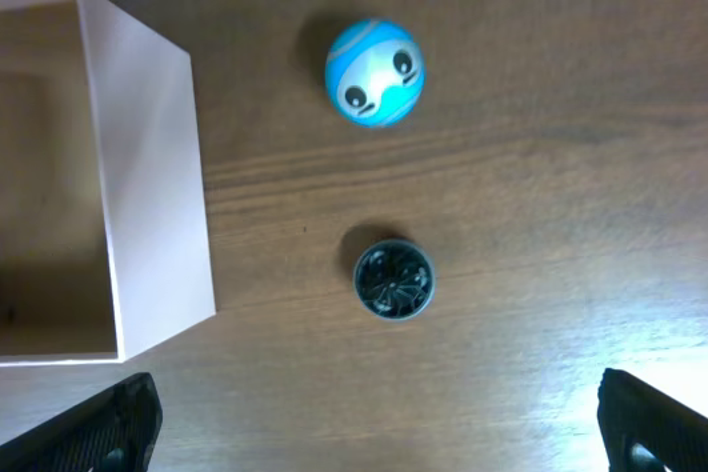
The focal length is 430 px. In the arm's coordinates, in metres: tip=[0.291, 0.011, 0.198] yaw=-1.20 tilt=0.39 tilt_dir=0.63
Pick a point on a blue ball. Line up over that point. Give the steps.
Blue ball: at (375, 62)
Spot straight below the gripper: (398, 278)
Offset right in the image ≈ -0.012 m
Offset up in the image ≈ 0.123 m
Image right, in the arm's axes = (cos(yaw), sin(yaw)) = (cos(-1.20), sin(-1.20)) = (0.362, -0.932)
Image up, in the arm's axes = (-sin(yaw), cos(yaw)) = (0.932, 0.362)
Move = offset right × image right + offset up × image up = -0.012 × (0.362, -0.932) + 0.123 × (0.932, 0.362) = (0.110, 0.056) m
Goal = tip + move = (0.291, 0.011) + (0.110, 0.056) = (0.401, 0.067) m
Length of the move = √(0.110² + 0.056²) = 0.123 m
Lined up before the move (within 0.02 m)? 0.123 ≥ 0.02, so no
